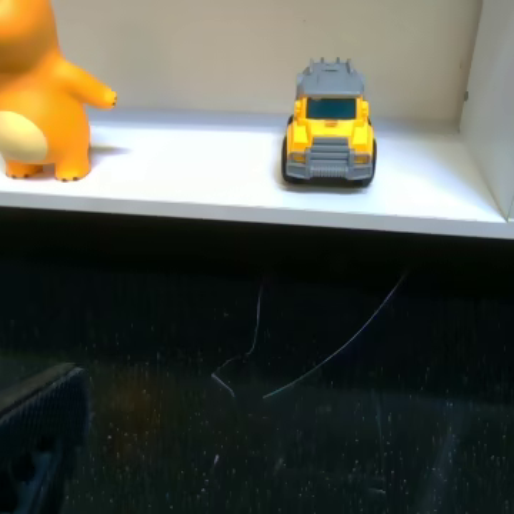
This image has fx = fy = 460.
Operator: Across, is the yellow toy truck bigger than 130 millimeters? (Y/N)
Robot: N.
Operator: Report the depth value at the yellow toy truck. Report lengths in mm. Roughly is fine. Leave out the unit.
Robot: 290
